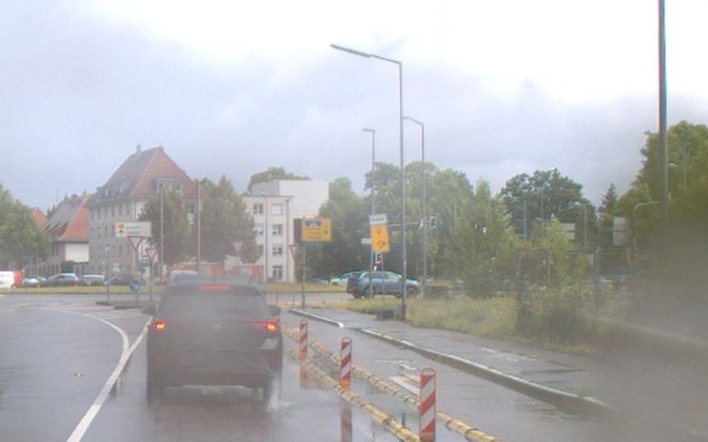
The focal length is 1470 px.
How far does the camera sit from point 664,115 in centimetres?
2370

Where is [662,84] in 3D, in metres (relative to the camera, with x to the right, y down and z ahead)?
(4.77, -2.02, 23.63)

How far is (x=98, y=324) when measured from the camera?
18011mm

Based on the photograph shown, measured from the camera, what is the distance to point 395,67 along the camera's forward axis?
4995cm

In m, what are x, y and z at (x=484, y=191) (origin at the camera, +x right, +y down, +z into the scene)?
(6.56, -1.37, 75.72)

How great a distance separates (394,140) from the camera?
51.8 metres

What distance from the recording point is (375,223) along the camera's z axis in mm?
51834

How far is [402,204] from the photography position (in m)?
50.0

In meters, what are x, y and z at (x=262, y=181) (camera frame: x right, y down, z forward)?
(-4.69, -1.89, 75.12)

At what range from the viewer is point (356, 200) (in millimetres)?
51603

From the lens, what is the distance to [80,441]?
48.9ft

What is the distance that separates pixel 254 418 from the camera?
59.4 ft
